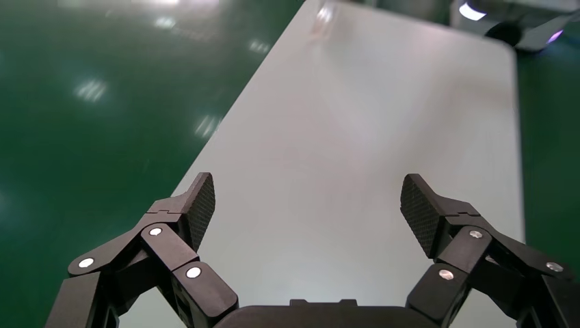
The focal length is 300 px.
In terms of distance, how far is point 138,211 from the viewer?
0.466 m

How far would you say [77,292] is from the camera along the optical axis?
3.19 inches

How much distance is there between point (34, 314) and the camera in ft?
1.253

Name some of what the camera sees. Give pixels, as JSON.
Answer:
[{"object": "bare table", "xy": [356, 137]}]

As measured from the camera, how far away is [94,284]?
0.083 m

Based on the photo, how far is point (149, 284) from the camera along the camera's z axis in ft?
0.345

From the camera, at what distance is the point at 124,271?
9.7 centimetres

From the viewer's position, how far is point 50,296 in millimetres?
394
